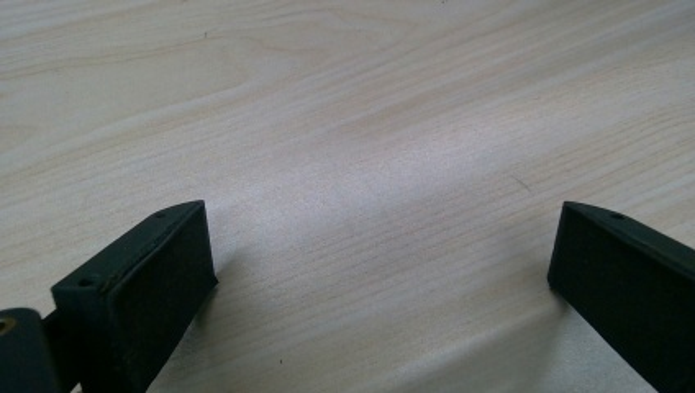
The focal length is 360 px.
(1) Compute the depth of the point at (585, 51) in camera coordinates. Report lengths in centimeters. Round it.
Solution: 20 cm
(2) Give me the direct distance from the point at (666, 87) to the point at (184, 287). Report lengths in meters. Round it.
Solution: 0.24 m
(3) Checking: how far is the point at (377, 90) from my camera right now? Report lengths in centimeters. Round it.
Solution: 18 cm
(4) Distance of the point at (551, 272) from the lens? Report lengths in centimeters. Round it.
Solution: 13 cm
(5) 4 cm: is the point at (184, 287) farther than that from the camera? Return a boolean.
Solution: true
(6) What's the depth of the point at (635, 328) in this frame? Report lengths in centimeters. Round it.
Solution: 8 cm
